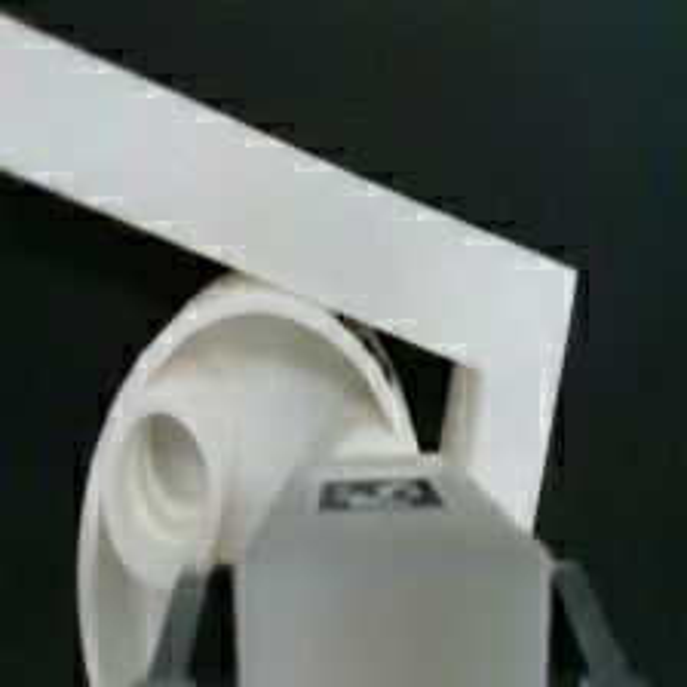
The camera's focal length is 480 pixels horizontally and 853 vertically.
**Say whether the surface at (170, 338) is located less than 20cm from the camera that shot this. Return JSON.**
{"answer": true}

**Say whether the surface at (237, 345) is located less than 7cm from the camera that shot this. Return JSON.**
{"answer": false}

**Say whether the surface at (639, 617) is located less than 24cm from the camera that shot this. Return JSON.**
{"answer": true}

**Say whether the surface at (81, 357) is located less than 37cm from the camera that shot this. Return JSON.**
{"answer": true}

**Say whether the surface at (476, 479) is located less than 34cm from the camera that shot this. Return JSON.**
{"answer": true}

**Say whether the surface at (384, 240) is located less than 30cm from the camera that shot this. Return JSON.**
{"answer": true}

